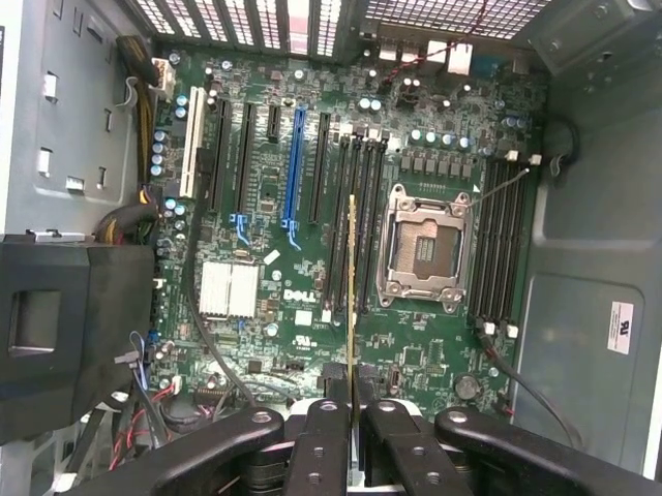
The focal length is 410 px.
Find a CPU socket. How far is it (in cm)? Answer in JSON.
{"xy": [426, 233], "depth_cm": 34.1}
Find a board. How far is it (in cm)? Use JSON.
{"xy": [410, 336], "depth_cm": 34.7}
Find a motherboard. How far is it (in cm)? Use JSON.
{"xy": [302, 134], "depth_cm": 33.0}
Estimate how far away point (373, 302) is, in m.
0.344
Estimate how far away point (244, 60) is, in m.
0.329
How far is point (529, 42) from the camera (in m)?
0.302
